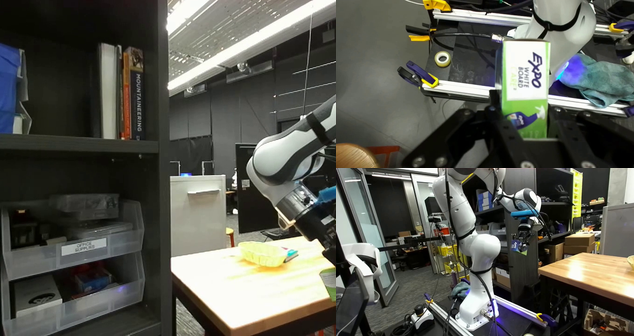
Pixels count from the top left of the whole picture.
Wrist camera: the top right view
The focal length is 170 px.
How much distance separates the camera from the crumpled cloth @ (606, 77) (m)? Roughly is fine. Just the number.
0.43

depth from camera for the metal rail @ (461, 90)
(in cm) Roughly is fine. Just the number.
44

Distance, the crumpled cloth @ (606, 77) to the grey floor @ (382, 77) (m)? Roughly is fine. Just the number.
1.64

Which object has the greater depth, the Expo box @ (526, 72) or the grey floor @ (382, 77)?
grey floor

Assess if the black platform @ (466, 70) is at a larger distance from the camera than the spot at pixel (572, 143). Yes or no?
yes

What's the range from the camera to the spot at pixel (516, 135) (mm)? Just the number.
91

